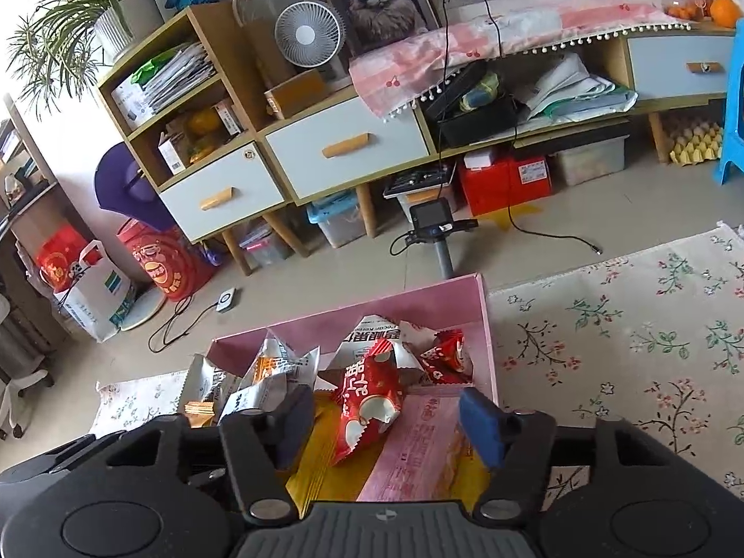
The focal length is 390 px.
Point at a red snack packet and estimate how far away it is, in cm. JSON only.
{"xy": [446, 361], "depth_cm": 24.1}
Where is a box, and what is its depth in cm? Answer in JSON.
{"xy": [511, 182], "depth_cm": 93.9}
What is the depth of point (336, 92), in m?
0.845
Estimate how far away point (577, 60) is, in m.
0.756
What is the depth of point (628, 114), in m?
0.753
